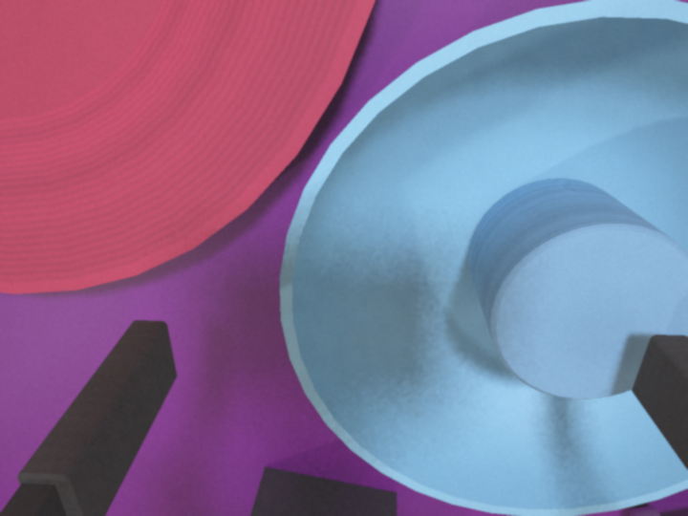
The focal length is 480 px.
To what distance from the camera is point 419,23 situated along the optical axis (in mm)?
124

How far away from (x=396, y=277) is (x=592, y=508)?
0.282 ft

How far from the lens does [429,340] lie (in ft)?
0.511

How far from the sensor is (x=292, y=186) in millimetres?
145

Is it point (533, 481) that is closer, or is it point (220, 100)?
point (220, 100)

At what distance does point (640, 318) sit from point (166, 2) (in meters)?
0.136

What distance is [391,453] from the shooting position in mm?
141

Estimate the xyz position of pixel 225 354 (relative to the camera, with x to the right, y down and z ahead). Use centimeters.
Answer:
(-4.2, 3.5, 17.2)

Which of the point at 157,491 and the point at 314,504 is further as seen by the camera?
the point at 157,491

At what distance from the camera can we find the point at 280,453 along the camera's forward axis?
0.190m

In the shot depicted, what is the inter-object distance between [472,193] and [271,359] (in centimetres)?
8.9

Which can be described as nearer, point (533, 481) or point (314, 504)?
point (533, 481)

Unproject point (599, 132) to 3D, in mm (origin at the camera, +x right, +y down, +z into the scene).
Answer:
(66, -32, 125)

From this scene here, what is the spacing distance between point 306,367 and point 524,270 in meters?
0.059

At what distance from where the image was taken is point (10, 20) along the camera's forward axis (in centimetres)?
12.9

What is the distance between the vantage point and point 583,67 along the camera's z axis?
109 mm

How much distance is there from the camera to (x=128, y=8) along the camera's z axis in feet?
0.409
